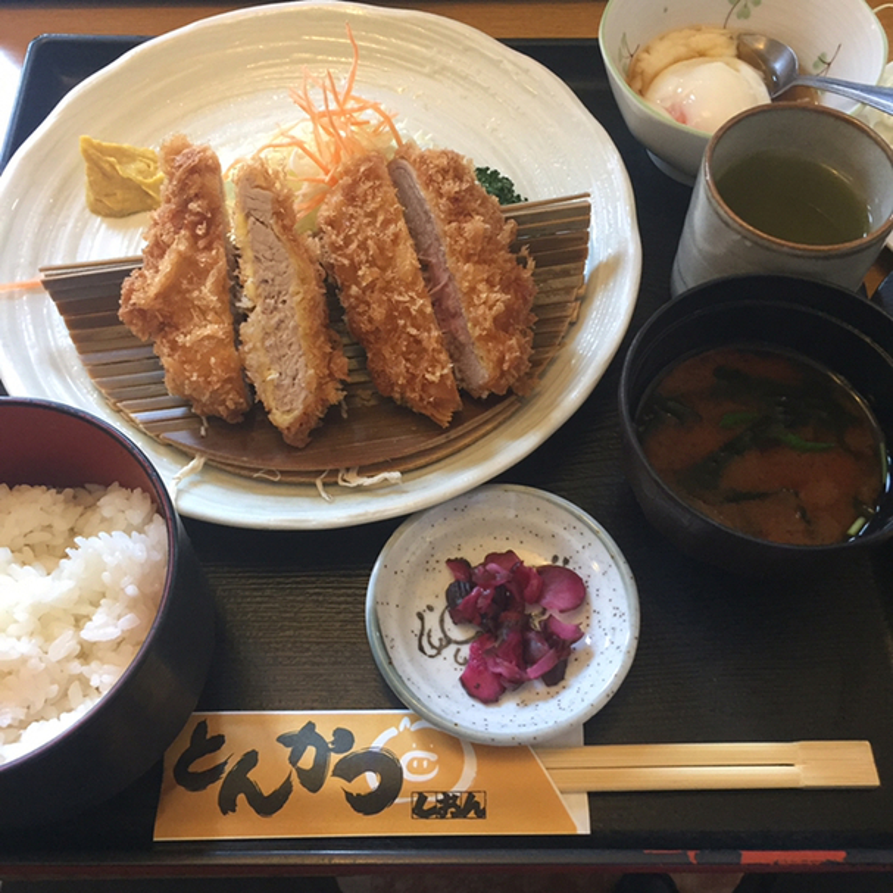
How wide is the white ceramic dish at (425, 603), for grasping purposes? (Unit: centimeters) Maybe 8.5 centimeters.
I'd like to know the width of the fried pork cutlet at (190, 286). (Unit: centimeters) 3.7 centimeters
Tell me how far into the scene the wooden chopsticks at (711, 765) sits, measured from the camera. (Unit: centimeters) Its depth is about 31.0 centimeters.
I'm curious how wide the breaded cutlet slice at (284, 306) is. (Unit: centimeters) Just about 2.8 centimeters.
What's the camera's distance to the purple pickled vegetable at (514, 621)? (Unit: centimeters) Maybe 32.4 centimeters.
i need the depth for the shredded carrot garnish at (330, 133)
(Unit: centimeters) That's 42.6 centimeters.
